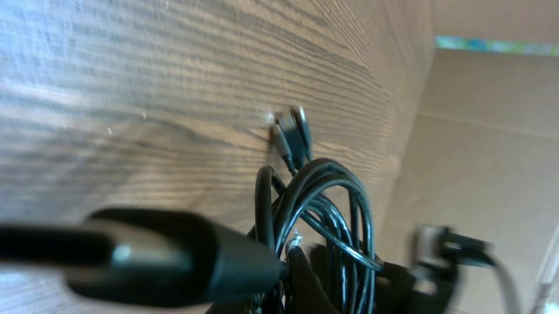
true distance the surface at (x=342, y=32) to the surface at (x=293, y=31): 11 cm.
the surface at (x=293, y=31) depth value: 24 cm.
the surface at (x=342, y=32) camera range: 32 cm.
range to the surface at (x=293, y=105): 27 cm.
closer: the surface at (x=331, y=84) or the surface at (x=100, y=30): The surface at (x=100, y=30).
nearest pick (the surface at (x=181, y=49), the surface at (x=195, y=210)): The surface at (x=181, y=49).
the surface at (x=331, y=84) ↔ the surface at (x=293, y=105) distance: 8 cm.
